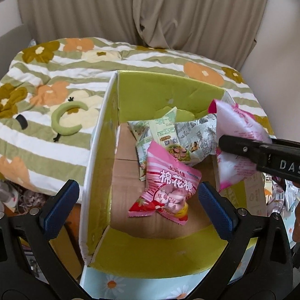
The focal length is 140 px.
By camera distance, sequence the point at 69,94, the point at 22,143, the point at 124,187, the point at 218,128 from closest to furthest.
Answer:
1. the point at 218,128
2. the point at 124,187
3. the point at 22,143
4. the point at 69,94

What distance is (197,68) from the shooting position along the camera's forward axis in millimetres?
791

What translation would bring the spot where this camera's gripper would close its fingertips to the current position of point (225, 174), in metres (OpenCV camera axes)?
(0.102, 0.003, 0.021)

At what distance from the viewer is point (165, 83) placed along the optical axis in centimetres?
25.6

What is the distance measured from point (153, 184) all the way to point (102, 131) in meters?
0.106

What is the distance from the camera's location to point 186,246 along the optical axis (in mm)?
180

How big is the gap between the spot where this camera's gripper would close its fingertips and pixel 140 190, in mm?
134

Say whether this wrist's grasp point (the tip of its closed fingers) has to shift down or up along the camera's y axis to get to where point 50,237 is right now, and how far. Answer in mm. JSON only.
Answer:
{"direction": "down", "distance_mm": 26}

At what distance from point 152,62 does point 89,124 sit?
22.29 inches

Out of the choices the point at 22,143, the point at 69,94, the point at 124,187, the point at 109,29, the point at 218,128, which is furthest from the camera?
the point at 109,29

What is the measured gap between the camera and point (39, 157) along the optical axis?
43.3 centimetres

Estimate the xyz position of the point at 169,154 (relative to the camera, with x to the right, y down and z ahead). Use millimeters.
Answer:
(33, 7, 230)

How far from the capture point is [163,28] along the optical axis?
78.7 cm

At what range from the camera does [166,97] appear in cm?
28.2

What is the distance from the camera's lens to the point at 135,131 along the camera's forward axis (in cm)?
27.1

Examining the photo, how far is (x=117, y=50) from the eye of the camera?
2.606ft

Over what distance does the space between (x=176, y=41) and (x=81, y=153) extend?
1.095 metres

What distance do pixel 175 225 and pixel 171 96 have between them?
254 mm

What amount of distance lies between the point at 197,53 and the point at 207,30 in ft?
0.849

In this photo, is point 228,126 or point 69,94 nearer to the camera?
point 228,126

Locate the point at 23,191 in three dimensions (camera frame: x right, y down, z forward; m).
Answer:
(-0.863, 0.308, 0.656)

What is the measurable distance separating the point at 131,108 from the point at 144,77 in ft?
0.242

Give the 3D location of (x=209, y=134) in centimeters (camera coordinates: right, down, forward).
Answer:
(11.1, -2.7, 24.7)

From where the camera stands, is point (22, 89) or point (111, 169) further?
point (22, 89)

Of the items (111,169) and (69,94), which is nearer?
(111,169)

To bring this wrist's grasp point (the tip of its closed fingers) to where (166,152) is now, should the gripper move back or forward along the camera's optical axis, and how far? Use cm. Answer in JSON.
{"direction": "forward", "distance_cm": 9.4}

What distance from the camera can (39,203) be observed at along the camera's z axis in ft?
2.194
